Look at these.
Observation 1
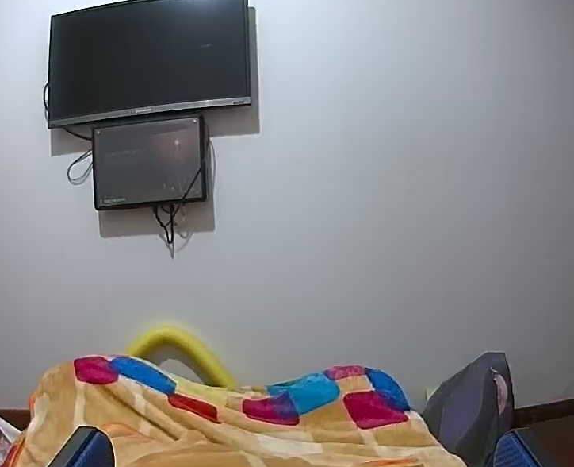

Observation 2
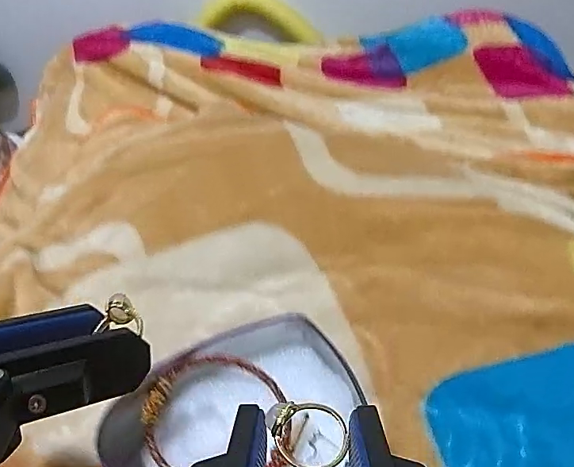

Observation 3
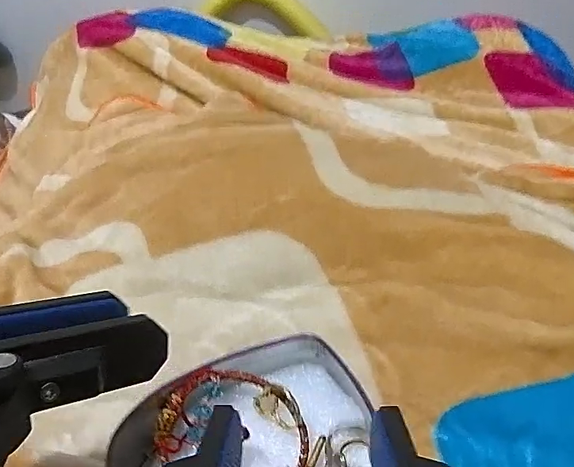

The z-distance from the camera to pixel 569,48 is four feet.
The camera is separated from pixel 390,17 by four feet.
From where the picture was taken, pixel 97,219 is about one foot away.
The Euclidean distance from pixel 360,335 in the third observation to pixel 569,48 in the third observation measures five feet.
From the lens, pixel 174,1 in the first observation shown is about five feet away.
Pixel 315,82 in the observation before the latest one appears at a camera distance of two feet.
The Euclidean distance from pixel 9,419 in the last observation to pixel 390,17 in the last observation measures five feet.
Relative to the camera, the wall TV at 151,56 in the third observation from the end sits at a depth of five feet.
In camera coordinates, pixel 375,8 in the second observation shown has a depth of four feet.
